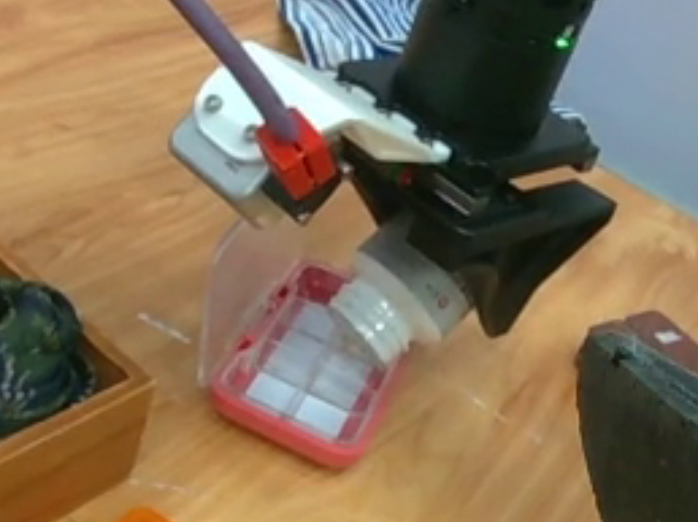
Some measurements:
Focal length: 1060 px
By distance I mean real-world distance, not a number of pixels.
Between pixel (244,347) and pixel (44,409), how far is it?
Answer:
approx. 11.7 centimetres
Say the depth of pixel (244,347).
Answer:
approx. 43.9 centimetres
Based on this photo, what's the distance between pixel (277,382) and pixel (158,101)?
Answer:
approx. 24.2 centimetres
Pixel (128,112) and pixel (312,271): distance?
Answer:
approx. 17.2 centimetres
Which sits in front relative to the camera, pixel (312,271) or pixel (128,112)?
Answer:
pixel (312,271)
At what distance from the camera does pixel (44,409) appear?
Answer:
approx. 33.6 centimetres
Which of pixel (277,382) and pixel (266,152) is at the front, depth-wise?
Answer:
pixel (266,152)
